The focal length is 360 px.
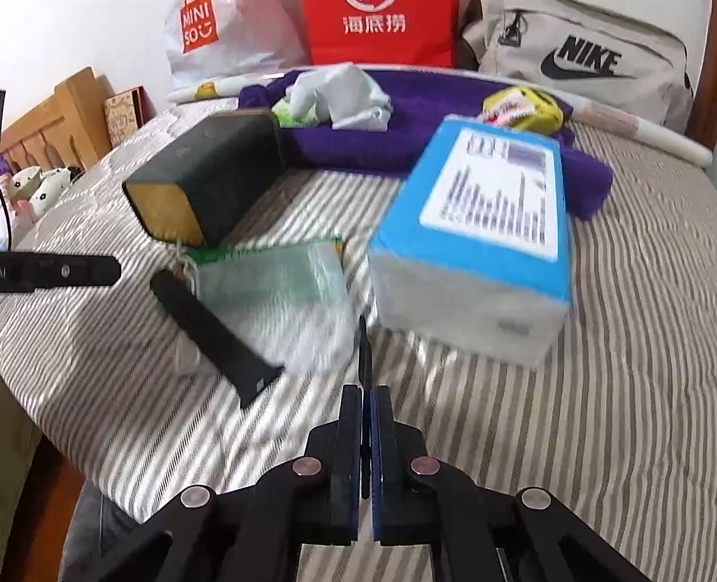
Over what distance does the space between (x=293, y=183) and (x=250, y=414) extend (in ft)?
0.673

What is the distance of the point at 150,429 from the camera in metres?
0.164

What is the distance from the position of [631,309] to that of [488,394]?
126 millimetres

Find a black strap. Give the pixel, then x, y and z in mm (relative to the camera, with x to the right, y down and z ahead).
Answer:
[217, 336], at (-84, 26, 198)

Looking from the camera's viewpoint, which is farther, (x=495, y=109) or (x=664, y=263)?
(x=495, y=109)

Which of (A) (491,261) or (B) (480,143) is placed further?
(B) (480,143)

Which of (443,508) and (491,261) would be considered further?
(491,261)

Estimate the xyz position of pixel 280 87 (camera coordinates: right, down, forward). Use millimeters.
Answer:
(-101, -261, 395)

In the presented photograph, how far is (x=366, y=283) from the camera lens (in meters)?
0.217

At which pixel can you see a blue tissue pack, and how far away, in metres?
[480,234], 0.150 metres

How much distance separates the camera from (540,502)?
0.059 m

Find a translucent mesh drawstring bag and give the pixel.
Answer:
(272,292)

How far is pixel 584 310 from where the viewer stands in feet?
0.623

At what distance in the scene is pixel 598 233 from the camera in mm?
234

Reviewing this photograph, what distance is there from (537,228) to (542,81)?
0.375 m

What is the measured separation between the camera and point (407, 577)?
114 millimetres

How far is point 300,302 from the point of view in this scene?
0.690 feet

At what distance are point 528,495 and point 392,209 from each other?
0.136 m

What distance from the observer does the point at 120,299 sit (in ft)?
0.756

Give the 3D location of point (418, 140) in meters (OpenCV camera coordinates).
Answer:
(0.047, -0.120, 0.263)
